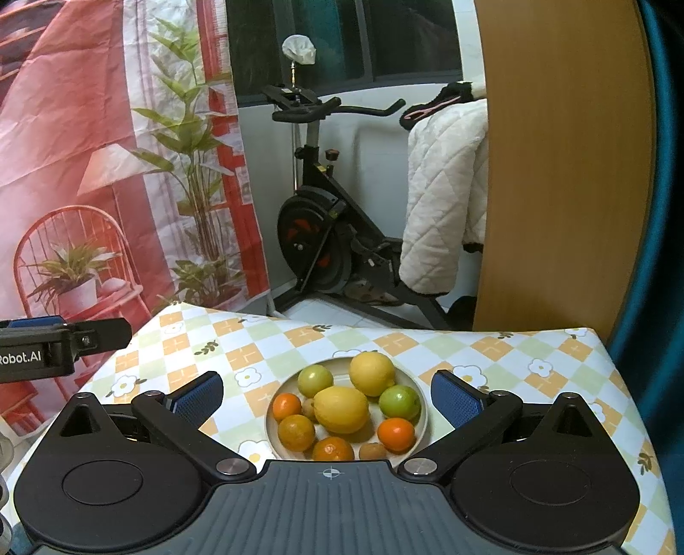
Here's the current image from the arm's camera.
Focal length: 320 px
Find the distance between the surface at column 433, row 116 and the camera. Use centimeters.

73.1

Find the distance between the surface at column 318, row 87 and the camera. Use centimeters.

144.9

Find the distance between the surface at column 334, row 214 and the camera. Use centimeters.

120.8

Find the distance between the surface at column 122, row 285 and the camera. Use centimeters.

88.9

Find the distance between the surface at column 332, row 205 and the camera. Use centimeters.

121.6

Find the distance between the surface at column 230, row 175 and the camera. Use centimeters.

105.3

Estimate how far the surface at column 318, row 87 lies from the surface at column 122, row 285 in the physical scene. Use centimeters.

137.9

